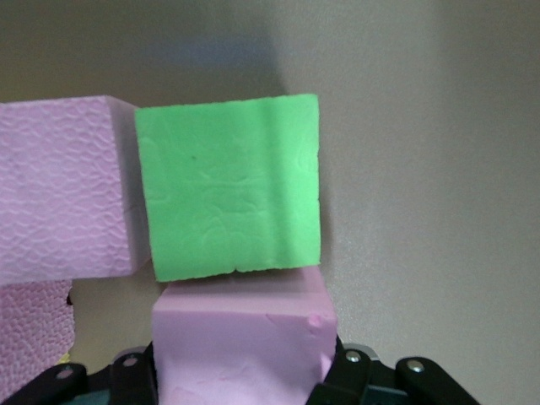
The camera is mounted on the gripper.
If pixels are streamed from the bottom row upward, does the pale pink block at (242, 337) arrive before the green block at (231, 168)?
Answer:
Yes.
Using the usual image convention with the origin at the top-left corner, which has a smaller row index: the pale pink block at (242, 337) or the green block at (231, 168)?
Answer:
The green block.
